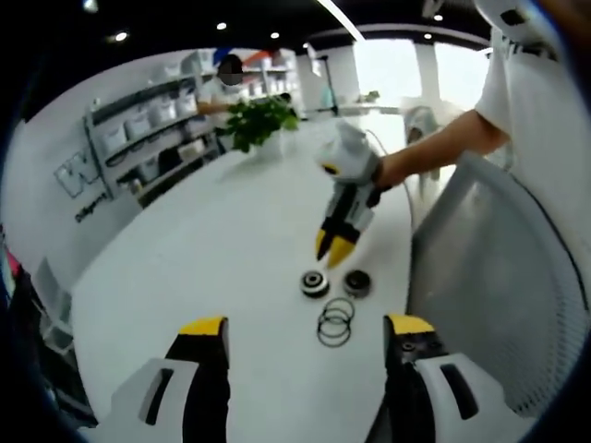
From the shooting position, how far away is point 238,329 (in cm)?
25.3

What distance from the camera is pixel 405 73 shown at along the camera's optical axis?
3.07 meters

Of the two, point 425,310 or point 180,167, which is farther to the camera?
point 180,167

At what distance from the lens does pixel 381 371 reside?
169 mm

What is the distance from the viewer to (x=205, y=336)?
79 millimetres

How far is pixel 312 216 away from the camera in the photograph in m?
0.44

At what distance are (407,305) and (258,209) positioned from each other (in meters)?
0.42

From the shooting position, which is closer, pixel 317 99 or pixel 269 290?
pixel 269 290

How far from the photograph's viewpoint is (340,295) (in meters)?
0.27

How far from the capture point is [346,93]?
398.5 cm

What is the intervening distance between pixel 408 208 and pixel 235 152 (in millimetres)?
1175

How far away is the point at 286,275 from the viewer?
321mm

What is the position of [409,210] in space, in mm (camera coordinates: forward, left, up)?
(385, -237, 36)

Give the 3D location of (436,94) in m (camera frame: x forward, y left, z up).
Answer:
(3.027, -3.204, 3.151)

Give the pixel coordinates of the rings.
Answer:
(335, 321)

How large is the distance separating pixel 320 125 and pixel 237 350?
158.6 cm

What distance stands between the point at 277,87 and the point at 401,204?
389.6cm
